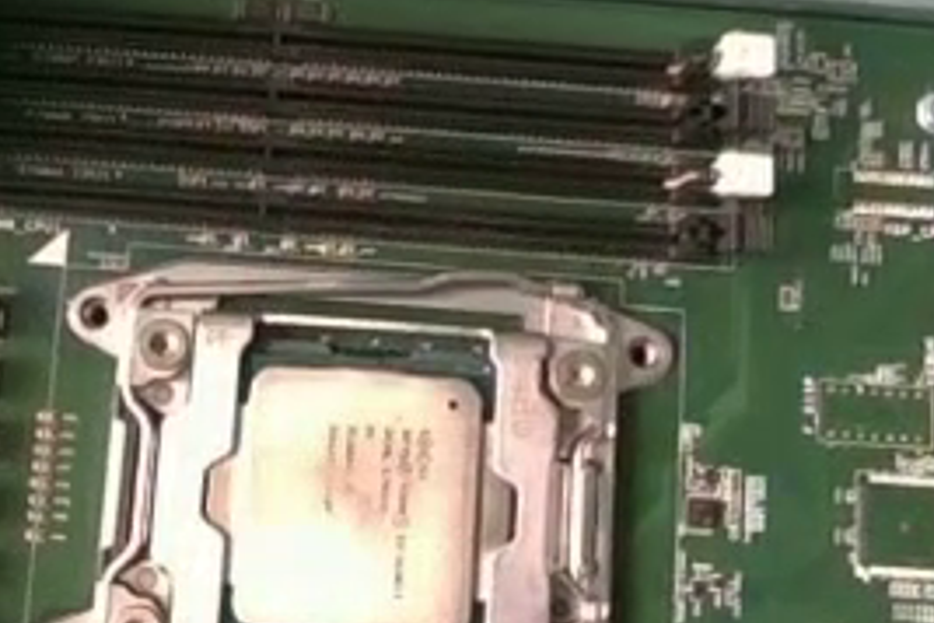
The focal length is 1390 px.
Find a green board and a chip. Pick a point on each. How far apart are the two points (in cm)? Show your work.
Green board: pixel (883, 474), depth ≈ 23.4 cm
Chip: pixel (355, 484), depth ≈ 22.5 cm
Offset across the image ≈ 9.0 cm
Depth offset = 23.4 - 22.5 = 0.9 cm
Distance = √(offset across the image² + depth offset²) = √(9.0² + 0.9²) = 9.0 cm
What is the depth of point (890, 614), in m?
0.230
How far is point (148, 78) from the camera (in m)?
0.245
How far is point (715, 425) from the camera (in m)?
0.236
